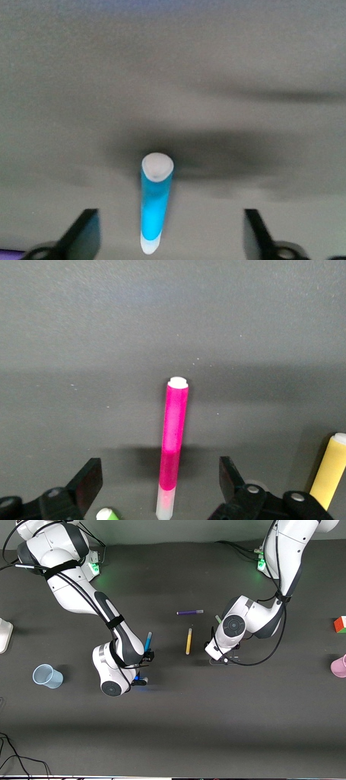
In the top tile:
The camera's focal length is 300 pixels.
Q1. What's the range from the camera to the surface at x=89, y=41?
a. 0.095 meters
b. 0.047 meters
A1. a

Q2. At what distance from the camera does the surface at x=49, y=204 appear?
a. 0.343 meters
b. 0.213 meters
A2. b

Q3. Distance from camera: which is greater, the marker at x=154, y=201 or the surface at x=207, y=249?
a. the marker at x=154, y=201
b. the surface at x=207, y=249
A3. b

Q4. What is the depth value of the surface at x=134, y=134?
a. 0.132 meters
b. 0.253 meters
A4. a

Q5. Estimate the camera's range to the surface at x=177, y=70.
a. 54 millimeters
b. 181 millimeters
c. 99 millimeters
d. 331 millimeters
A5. c

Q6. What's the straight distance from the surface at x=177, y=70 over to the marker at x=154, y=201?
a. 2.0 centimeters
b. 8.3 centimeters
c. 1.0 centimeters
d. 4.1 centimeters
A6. b

